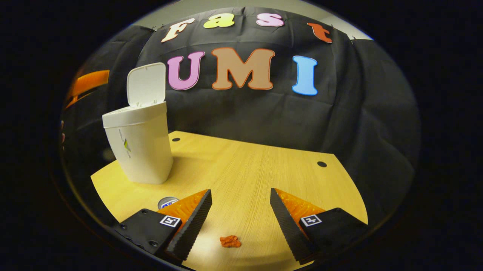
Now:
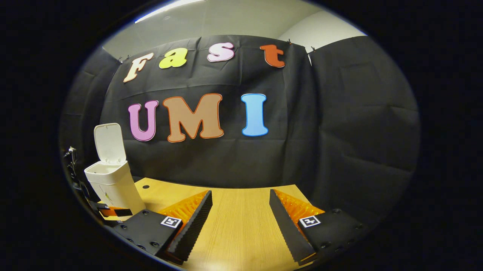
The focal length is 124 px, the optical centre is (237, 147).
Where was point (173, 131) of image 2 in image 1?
[220, 78]
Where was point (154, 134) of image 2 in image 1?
[197, 82]
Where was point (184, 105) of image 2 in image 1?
[235, 55]
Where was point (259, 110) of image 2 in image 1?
[310, 71]
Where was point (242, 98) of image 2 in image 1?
[294, 59]
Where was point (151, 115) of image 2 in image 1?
[195, 64]
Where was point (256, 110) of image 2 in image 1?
[308, 71]
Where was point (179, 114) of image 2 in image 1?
[228, 63]
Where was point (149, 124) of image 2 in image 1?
[191, 72]
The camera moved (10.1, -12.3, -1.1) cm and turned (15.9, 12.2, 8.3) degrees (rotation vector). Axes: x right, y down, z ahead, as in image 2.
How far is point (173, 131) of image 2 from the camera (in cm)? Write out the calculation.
In image 1: (220, 78)
Lens distortion: too large to triangulate
Depth by eye: about 69.3 cm
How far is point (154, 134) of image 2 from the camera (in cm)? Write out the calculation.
In image 1: (197, 82)
Lens distortion: too large to triangulate
Depth by eye: about 69.1 cm
